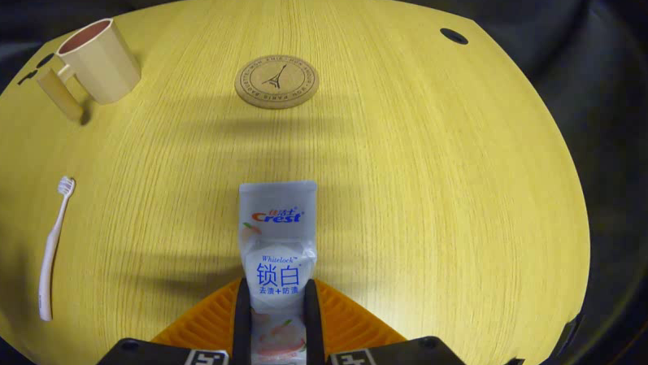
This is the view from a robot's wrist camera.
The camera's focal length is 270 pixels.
[request] Next: point (209, 0) or the worktop near (420, 181), which is closer to the camera?
[reply] The worktop near (420, 181).
[request] how much further is point (260, 14) than the toothpaste near (278, 254) from the cam
No need to be exact.
[reply] 202 millimetres.
[request] i need the depth for point (89, 63)
No need to be exact.
[reply] 160 millimetres.
[request] what depth is point (225, 226) at
No need to be exact.
[reply] 187 millimetres.
[request] How far is point (68, 262) from where the picture was taken? No need to be exact.
[reply] 143 millimetres.
